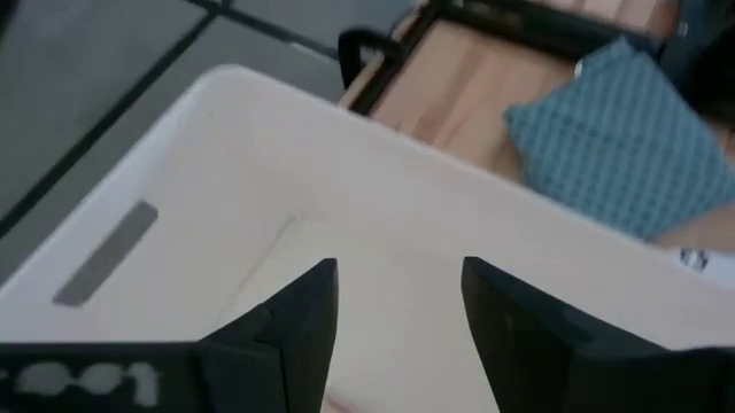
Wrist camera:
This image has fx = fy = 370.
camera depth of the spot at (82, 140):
159.4 centimeters
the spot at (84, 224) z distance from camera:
22.7 centimeters
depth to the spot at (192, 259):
32.0 centimeters
